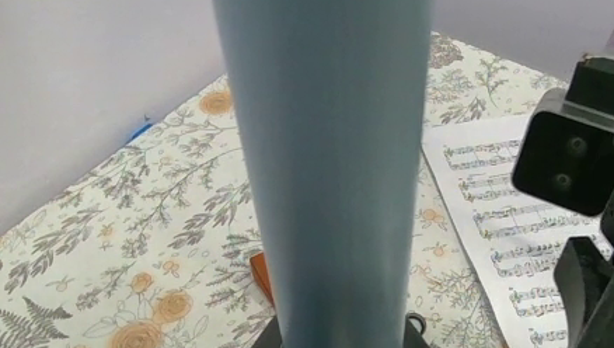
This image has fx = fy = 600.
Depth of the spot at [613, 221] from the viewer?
209 mm
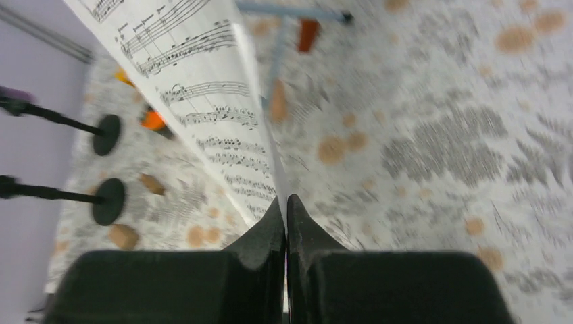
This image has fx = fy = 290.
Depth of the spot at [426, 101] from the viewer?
410 mm
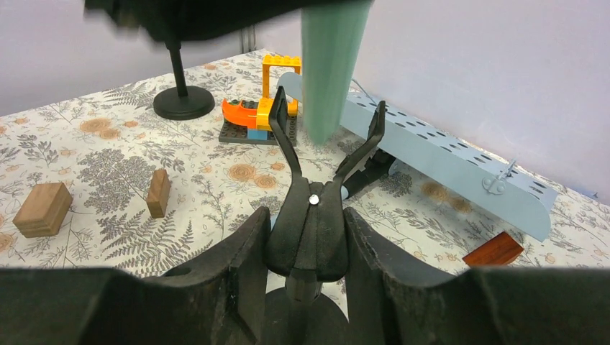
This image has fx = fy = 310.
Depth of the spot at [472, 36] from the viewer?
502 mm
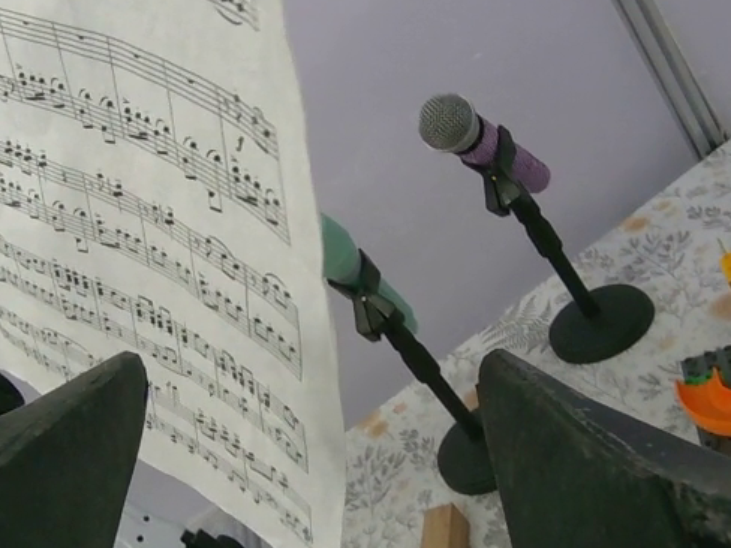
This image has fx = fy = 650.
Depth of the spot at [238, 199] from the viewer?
154 mm
